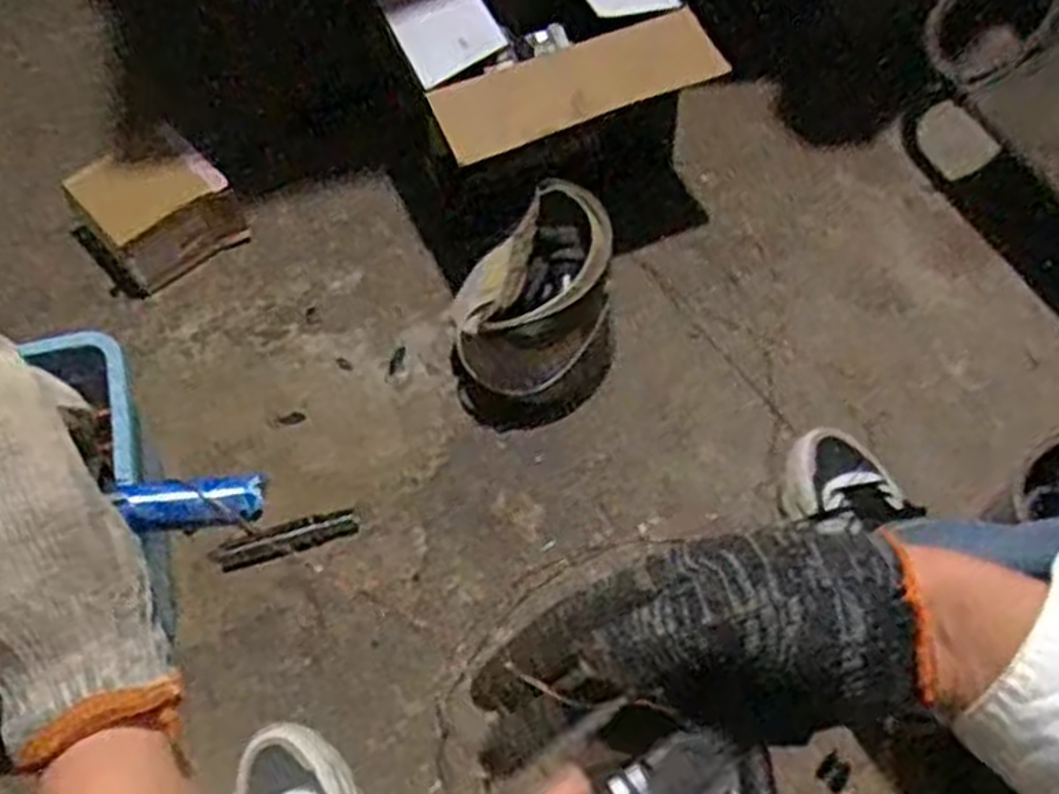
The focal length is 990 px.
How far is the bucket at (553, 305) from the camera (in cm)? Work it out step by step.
Opposite edges: (543, 180), (546, 424)
Physical span: about 22.7 cm
Span in pixels = sqrt((546 - 543)^2 + (424 - 180)^2) = 244 px
Distance = focal length * physical span / span in pixels = 990 * 22.7 / 244 = 92.1 cm
